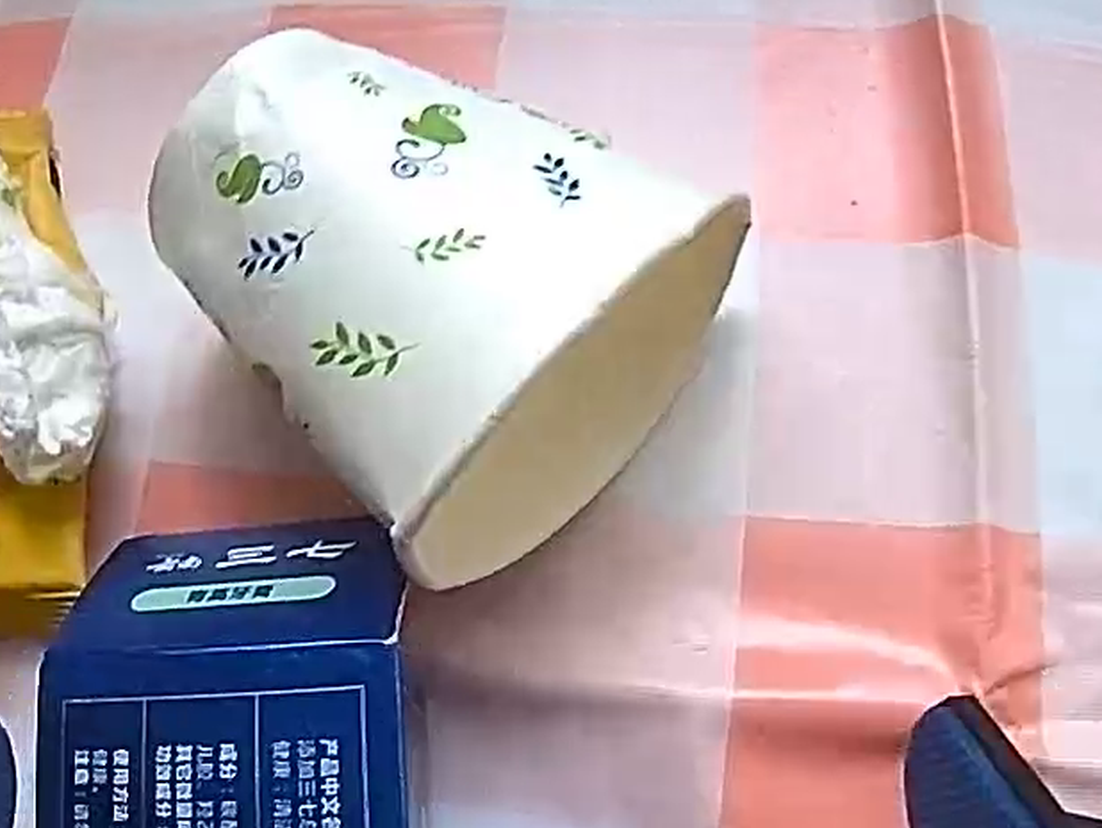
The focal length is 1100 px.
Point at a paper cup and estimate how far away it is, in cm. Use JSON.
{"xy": [480, 302], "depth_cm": 14.9}
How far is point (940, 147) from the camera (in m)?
0.208
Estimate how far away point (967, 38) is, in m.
0.215
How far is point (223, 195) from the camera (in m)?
0.170
